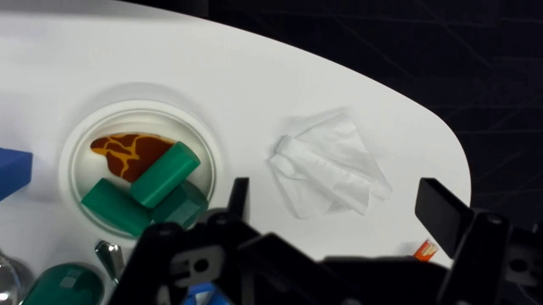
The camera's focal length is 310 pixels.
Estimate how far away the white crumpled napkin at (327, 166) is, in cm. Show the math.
Actual span ≈ 10.6 cm
Endpoints: (281, 190), (367, 147)
Span in pixels = √((367 - 281)² + (190 - 147)²) = 96 px
Distance = focal length · actual span / span in pixels = 310 · 10.6 / 96 = 34.2 cm
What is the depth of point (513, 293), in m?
1.435
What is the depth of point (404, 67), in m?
1.136
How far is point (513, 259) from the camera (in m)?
0.112
